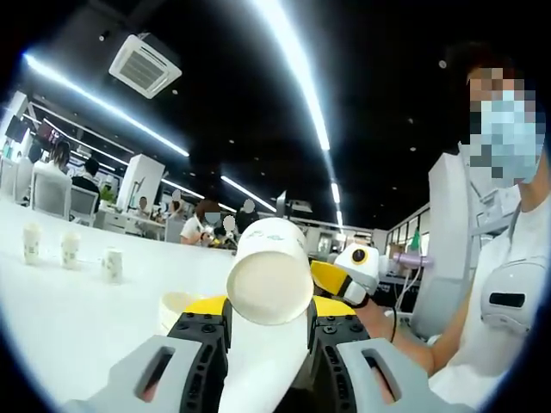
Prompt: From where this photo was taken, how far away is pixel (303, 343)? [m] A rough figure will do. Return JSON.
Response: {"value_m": 0.3}

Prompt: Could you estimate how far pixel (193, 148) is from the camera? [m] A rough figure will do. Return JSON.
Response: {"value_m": 3.7}

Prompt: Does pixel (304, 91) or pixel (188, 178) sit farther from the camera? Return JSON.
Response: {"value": "pixel (188, 178)"}

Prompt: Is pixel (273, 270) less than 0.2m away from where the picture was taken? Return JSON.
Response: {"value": true}

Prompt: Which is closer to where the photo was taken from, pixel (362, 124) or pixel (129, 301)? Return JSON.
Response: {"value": "pixel (129, 301)"}

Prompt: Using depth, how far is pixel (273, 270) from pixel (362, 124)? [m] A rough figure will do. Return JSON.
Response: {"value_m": 2.7}

